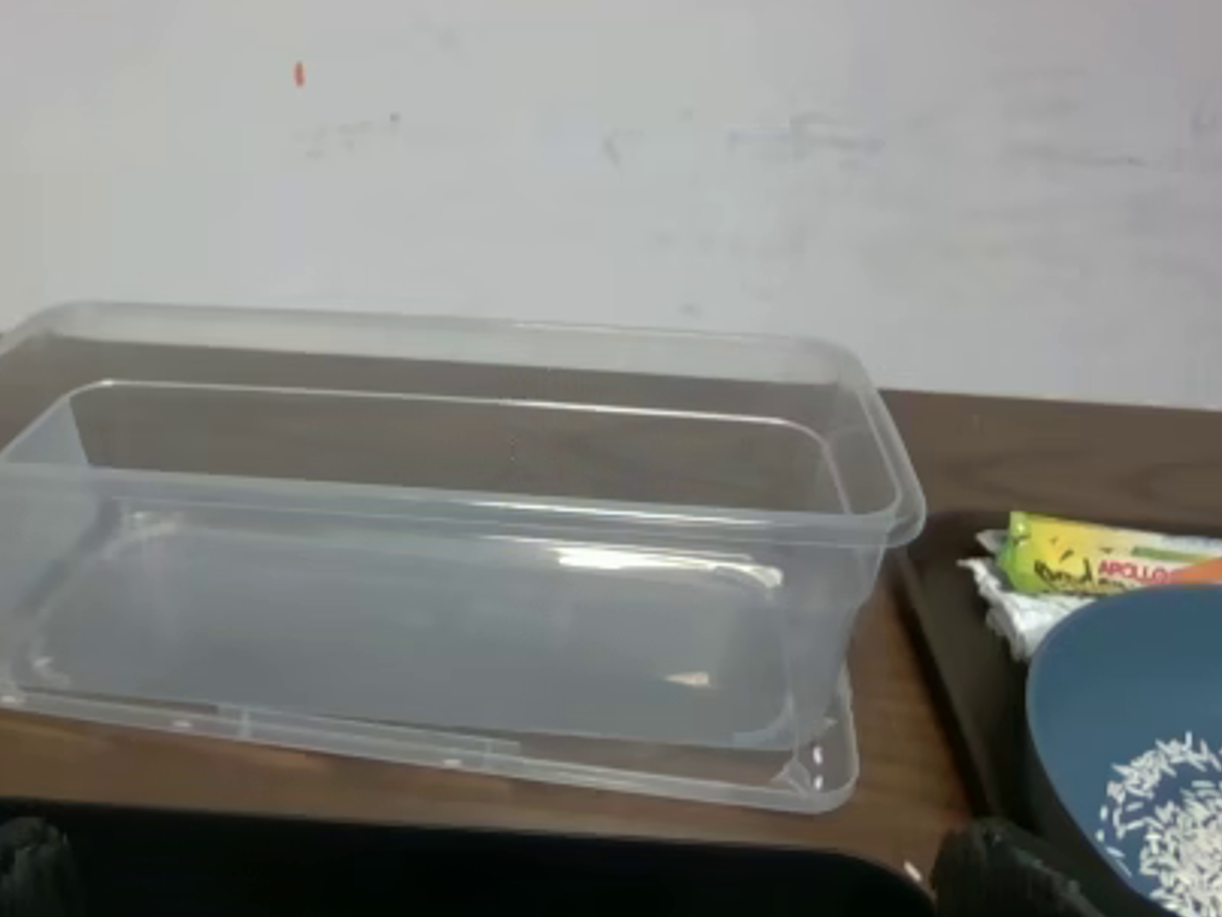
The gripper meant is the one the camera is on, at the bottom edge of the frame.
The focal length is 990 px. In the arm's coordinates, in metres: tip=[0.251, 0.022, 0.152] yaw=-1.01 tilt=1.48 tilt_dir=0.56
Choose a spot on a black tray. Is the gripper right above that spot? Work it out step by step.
Black tray: pixel (972, 673)
Spot straight below the gripper: below the image
Error right in the image ≈ 0.177 m
Error up in the image ≈ 0.217 m
Image right, in the arm's axes = (cos(yaw), sin(yaw)) = (cos(-1.01), sin(-1.01)) = (0.532, -0.847)
Image up, in the arm's axes = (-sin(yaw), cos(yaw)) = (0.847, 0.532)
Move = error right * image right + error up * image up = 0.177 * (0.532, -0.847) + 0.217 * (0.847, 0.532) = (0.278, -0.034) m
Goal = tip + move = (0.251, 0.022) + (0.278, -0.034) = (0.529, -0.012) m
Distance to move = sqrt(0.278^2 + (-0.034)^2) = 0.280 m
Lined up (within 0.02 m)? 0.280 >= 0.02, so no
